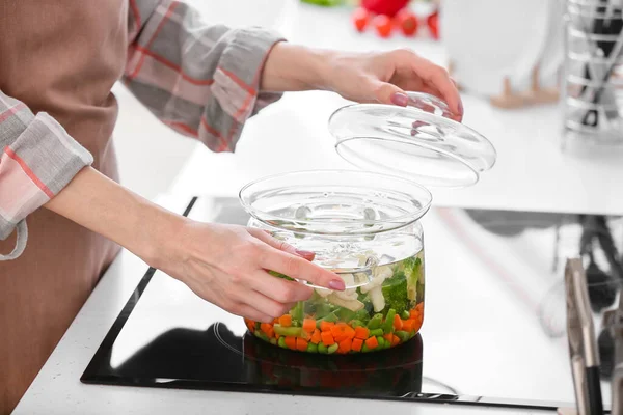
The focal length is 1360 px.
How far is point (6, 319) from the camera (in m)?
1.461
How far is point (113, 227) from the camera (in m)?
1.293
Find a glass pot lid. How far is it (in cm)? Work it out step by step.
Location: (412, 142)
Opposite edges: (329, 123), (493, 159)
Size in pixels = √((493 - 329)² + (159 - 123)²) = 168 px
Physical size ≈ 17.0 cm
Distance = focal length × physical size / size in pixels = 1360 × 17.0 / 168 = 137.6 cm
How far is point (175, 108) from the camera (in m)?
1.755
